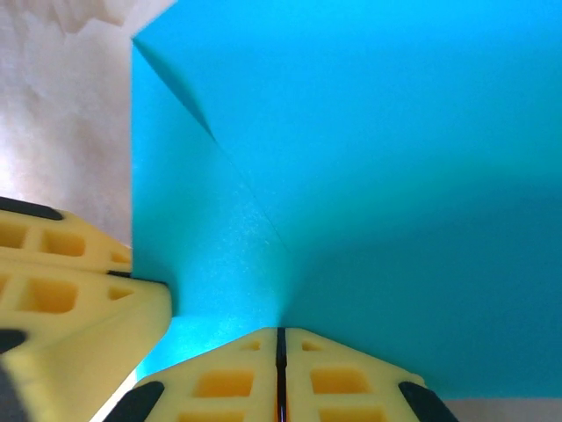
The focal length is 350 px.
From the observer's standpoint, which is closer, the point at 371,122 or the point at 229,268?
the point at 371,122

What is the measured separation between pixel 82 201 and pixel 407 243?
0.431 ft

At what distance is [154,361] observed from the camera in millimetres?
111

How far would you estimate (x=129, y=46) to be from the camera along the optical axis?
4.33 inches

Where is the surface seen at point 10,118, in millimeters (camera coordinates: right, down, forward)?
(-130, -46, 164)

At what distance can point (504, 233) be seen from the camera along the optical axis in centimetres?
6.3

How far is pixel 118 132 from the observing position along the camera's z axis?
0.121 metres

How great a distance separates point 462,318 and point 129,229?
113mm

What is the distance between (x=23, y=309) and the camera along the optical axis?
0.238 feet

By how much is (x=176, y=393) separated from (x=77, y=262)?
1.87 inches

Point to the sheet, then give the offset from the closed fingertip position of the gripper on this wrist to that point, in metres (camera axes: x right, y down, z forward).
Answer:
[369,176], offset (0.018, -0.043, -0.022)

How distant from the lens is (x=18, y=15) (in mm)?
141

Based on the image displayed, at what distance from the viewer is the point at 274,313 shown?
90 millimetres

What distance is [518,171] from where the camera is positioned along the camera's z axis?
0.197 feet

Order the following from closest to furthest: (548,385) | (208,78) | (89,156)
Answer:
(548,385), (208,78), (89,156)

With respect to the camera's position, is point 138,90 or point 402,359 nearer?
point 402,359

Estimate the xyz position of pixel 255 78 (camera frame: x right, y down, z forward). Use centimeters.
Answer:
(-0.6, -3.1, 7.9)
